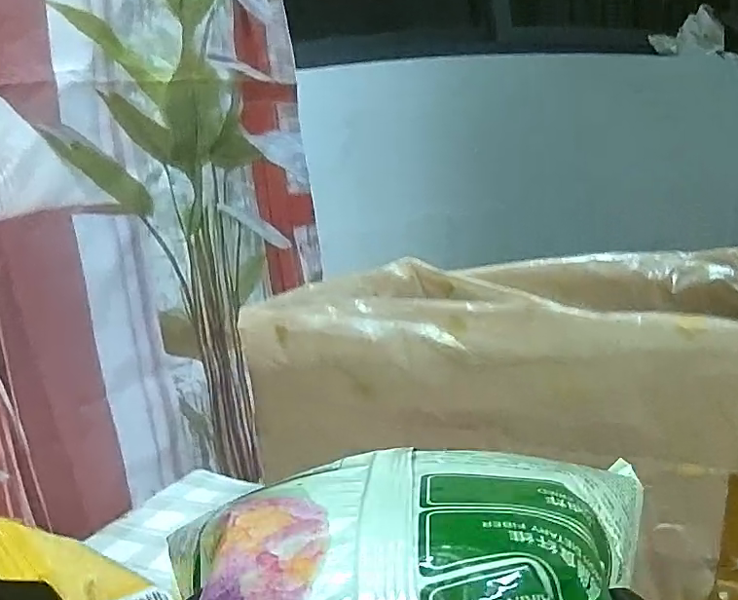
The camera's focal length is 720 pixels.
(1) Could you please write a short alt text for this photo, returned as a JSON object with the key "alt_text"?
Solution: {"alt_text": "A green and white printed package in front of a tan plastic-like bag, with a leafy plant design on a curtain-like backdrop behind."}
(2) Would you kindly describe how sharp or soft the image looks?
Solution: Somewhat soft and grainy
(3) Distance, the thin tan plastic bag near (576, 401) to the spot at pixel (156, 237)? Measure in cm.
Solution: 61.1
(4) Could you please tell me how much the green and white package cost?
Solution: Can't tell from the photo
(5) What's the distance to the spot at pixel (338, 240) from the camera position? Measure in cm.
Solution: 129.1
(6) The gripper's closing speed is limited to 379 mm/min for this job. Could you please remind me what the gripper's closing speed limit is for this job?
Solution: The gripper's closing speed limit is 379 mm/min.
